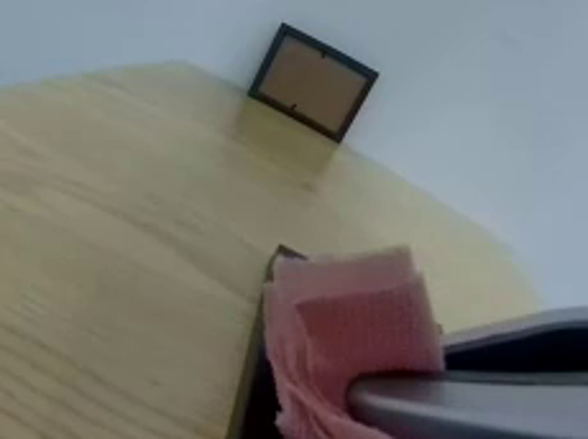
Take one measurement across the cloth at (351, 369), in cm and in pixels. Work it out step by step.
True size ~ 5.0 cm
Edge pixels: (275, 378), (443, 359)
Apparent size = sqrt((443 - 275)**2 + (378 - 359)**2) = 169 px
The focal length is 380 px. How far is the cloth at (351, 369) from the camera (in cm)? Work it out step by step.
Depth = focal length * true size / apparent size = 380 * 5.0 / 169 = 11.2 cm
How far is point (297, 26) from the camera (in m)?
0.474
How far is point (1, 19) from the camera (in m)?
0.529
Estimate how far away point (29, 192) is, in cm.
17.6
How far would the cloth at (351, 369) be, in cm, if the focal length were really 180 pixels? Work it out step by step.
Depth = focal length * true size / apparent size = 180 * 5.0 / 169 = 5.3 cm
